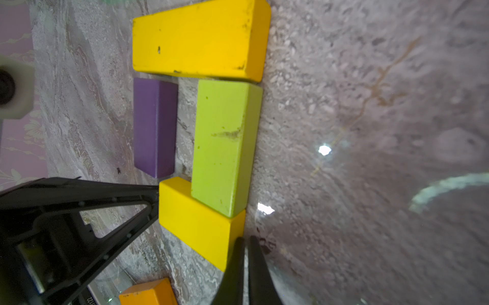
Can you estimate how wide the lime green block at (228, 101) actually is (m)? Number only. 0.032
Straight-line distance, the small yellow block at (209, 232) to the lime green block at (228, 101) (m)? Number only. 0.065
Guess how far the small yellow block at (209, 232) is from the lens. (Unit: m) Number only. 0.093
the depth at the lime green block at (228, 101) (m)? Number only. 0.077
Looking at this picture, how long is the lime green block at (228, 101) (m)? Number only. 0.059
